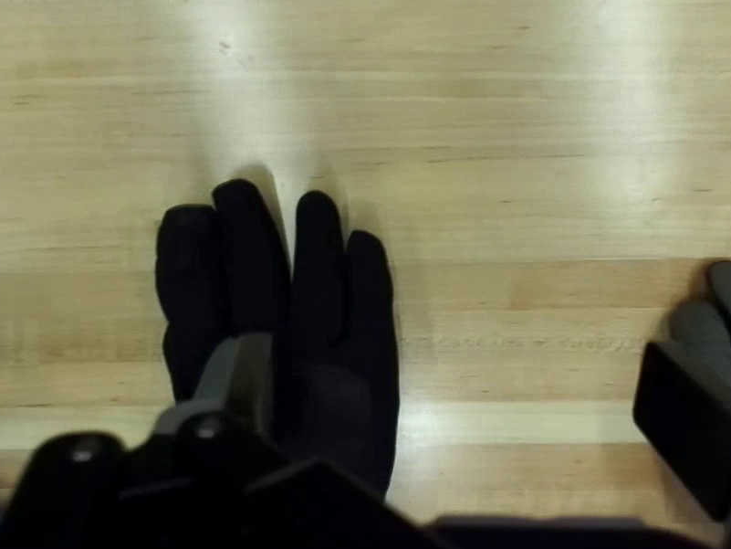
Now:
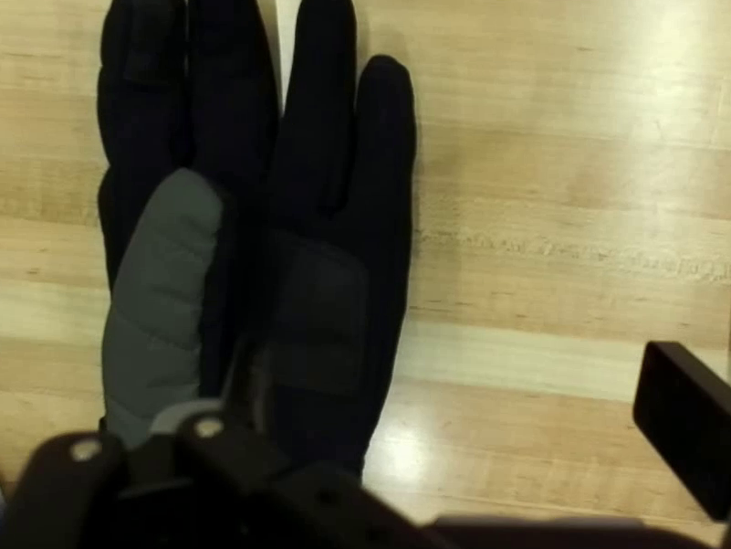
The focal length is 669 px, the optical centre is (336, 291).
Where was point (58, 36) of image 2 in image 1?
[117, 231]
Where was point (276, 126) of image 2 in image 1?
[289, 286]
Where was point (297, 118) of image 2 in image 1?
[304, 282]
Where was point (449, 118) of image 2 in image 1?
[415, 258]
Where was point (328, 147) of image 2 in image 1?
[329, 301]
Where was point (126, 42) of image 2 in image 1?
[176, 248]
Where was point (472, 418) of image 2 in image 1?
[459, 468]
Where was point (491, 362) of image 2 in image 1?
[468, 426]
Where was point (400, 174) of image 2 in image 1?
[383, 314]
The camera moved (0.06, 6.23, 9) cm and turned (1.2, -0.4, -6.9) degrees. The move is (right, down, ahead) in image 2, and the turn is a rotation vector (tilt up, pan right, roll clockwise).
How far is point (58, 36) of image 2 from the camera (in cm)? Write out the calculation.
Match in image 1: (117, 231)
Lens distortion: small
With the camera's turn undone = (117, 231) rotated by (-1.2, 0.4, 6.9) degrees = (131, 220)
Shift in y = 220 - 36 = 184 px
Pixels from centre = 220 - 291 = -71 px
Depth = (focal length · move down - pixels from centre · move ahead) / shift = (669 · 6.23 - (-71) · 9) / 184 = (4167.87 - (-639)) / 184 = 4806.87 / 184 = 26.1 cm
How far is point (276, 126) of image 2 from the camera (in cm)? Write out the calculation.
Match in image 1: (289, 286)
Lens distortion: small
With the camera's turn undone = (289, 286) rotated by (-1.2, 0.4, 6.9) degrees = (294, 295)
Shift in y = 295 - 126 = 169 px
Pixels from centre = 295 - 291 = 4 px
Depth = (focal length · move down - pixels from centre · move ahead) / shift = (669 · 6.23 - 4 · 9) / 169 = (4167.87 - 36) / 169 = 4131.87 / 169 = 24.4 cm
